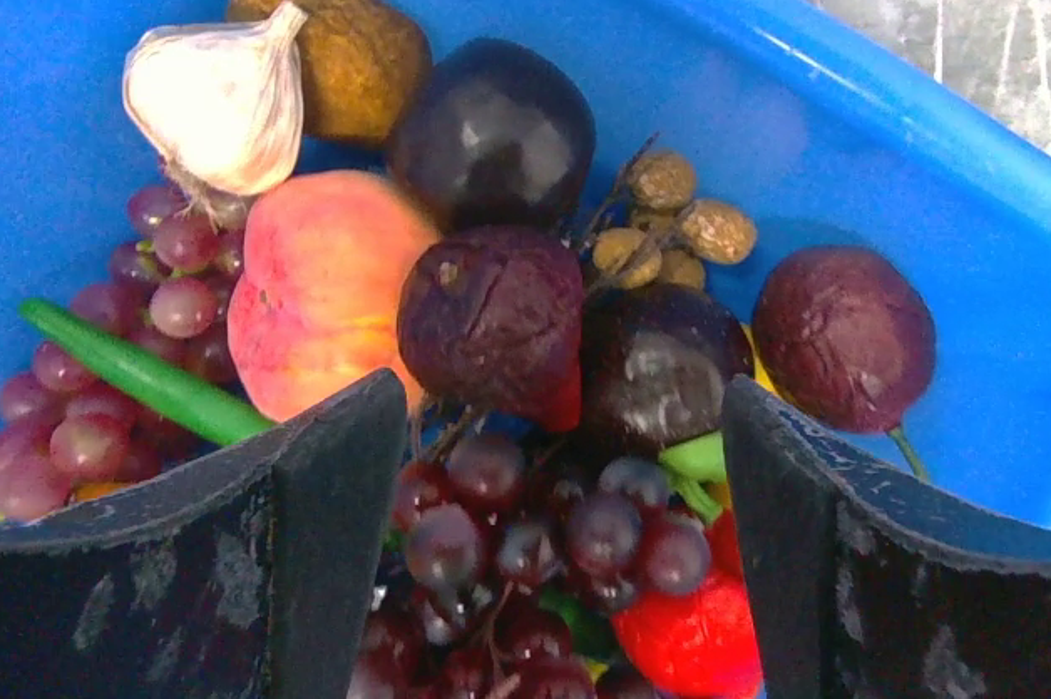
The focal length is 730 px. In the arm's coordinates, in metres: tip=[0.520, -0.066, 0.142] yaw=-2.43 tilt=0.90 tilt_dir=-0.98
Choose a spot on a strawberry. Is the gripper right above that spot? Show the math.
Strawberry: at (683, 632)
Where the gripper would land: (549, 373)
Gap right in the image: about 0.040 m
Gap up in the image: about -0.076 m
Image right, in the arm's axes = (cos(yaw), sin(yaw)) = (cos(-2.43), sin(-2.43)) = (-0.757, -0.653)
Image up, in the arm's axes = (-sin(yaw), cos(yaw)) = (0.653, -0.757)
Move = gap right * image right + gap up * image up = 0.040 * (-0.757, -0.653) + (-0.076) * (0.653, -0.757) = (-0.080, 0.031) m
New position = tip + move = (0.520, -0.066) + (-0.080, 0.031) = (0.440, -0.035) m
Distance to move = sqrt((-0.080)^2 + 0.031^2) = 0.086 m
Lined up (within 0.02 m)? 0.086 >= 0.02, so no
